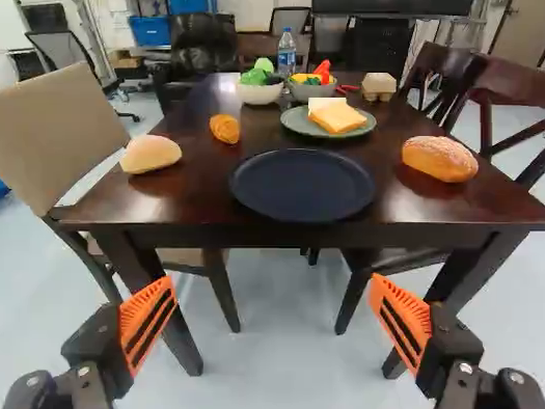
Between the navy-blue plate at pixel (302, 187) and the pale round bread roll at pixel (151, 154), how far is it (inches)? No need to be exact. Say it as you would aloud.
Eleven inches
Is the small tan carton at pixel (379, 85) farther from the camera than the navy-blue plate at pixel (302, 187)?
Yes
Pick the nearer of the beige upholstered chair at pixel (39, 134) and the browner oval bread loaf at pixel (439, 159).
The browner oval bread loaf
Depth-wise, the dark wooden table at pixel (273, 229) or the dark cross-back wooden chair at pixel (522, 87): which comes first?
The dark wooden table
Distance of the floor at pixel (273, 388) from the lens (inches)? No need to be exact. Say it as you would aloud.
Thirty inches
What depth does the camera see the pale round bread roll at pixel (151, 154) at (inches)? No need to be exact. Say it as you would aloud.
Nineteen inches
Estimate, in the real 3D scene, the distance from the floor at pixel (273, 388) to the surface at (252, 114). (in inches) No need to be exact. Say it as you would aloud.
Thirty-five inches
